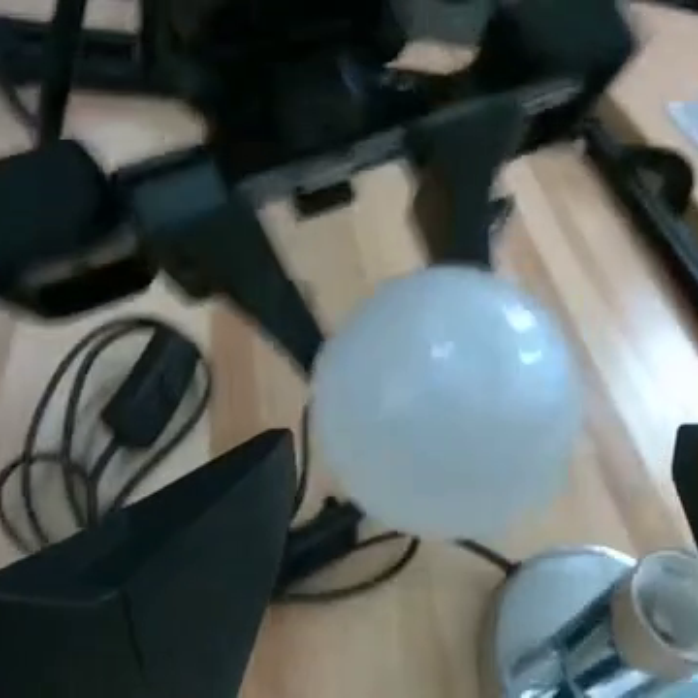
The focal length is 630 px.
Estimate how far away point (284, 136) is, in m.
0.165
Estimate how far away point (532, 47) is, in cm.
16.6
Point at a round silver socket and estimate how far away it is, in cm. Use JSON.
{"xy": [600, 611], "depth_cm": 23.2}
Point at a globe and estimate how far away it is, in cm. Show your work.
Position in the image: (444, 396)
Opposite edges: (445, 266), (445, 538)
Apparent span = 538 - 266 = 272 px
True span ~ 5.9 cm
Depth = focal length * true span / apparent span = 630 * 5.9 / 272 = 13.7 cm
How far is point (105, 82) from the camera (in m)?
0.464
